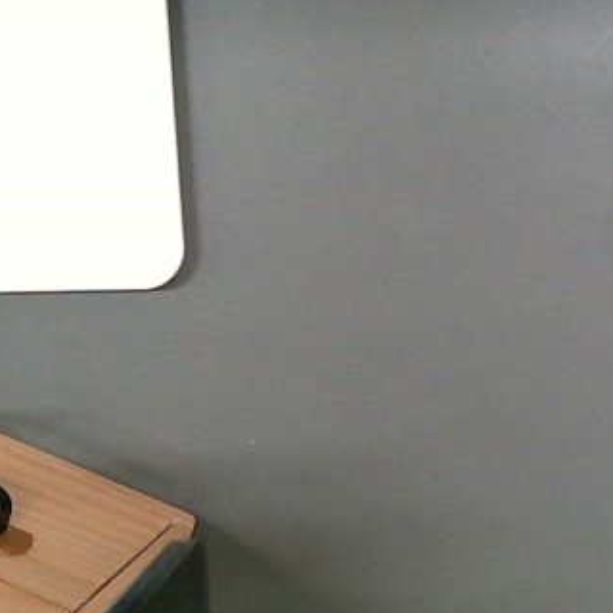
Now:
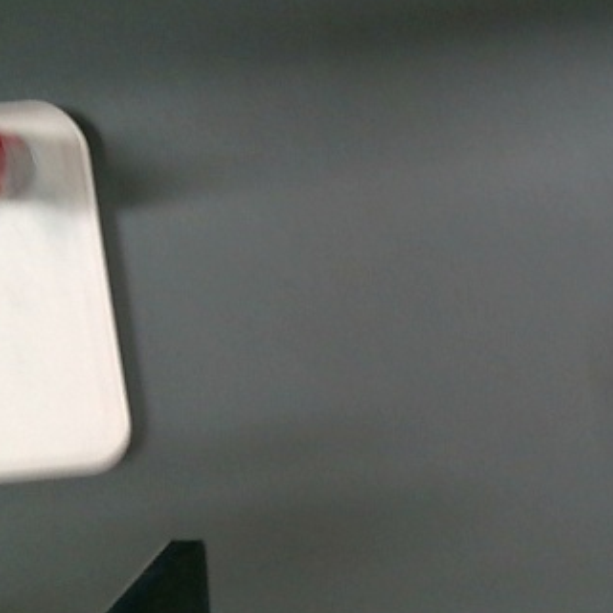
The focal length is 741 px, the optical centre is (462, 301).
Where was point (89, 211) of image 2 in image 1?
[163, 53]
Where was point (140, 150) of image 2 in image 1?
[214, 1]
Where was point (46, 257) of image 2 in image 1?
[123, 94]
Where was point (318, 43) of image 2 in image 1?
out of view
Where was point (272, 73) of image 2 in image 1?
out of view
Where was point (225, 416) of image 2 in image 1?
[270, 252]
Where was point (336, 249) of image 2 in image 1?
[383, 105]
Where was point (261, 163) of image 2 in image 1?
[321, 20]
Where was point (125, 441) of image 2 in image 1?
[179, 268]
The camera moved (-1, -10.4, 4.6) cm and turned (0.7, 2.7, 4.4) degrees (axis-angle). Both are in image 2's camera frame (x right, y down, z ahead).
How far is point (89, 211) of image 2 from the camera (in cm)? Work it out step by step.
Match in image 1: (163, 53)
Lens distortion: small
With the camera's turn undone = (163, 53) rotated by (-0.7, -2.7, -4.4) degrees = (105, 83)
Shift in y = 83 - 211 = -128 px
Pixels from centre = 83 - 301 = -218 px
Depth = (focal length × move down - pixels from centre × move ahead) / shift = (741 × (-10.4) - (-218) × 4.6) / (-128) = (-7706.4 - (-1002.8)) / (-128) = -6703.6 / (-128) = 52.4 cm
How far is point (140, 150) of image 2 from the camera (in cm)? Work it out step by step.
Match in image 1: (214, 1)
Lens distortion: small
With the camera's turn undone = (214, 1) rotated by (-0.7, -2.7, -4.4) degrees = (153, 28)
Shift in y = 28 - 150 = -122 px
Pixels from centre = 28 - 301 = -273 px
Depth = (focal length × move down - pixels from centre × move ahead) / shift = (741 × (-10.4) - (-273) × 4.6) / (-122) = (-7706.4 - (-1255.8)) / (-122) = -6450.6 / (-122) = 52.9 cm
